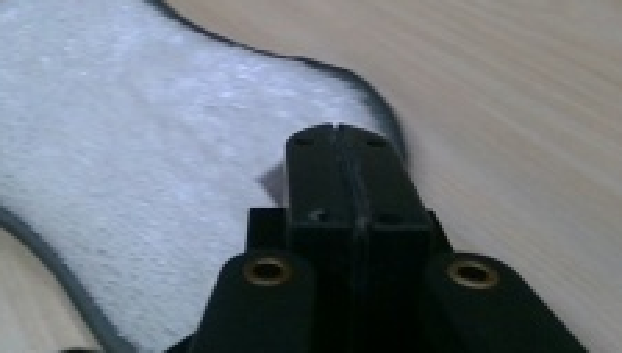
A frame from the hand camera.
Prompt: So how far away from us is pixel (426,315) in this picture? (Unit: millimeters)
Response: 70 millimeters

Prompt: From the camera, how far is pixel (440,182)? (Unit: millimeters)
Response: 171 millimeters

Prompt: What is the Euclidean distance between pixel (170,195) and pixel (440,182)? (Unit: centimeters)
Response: 7.5 centimeters

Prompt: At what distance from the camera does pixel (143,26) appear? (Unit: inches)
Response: 7.7 inches

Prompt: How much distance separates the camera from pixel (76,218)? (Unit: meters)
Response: 0.169 meters

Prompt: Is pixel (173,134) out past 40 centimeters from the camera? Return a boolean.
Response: false

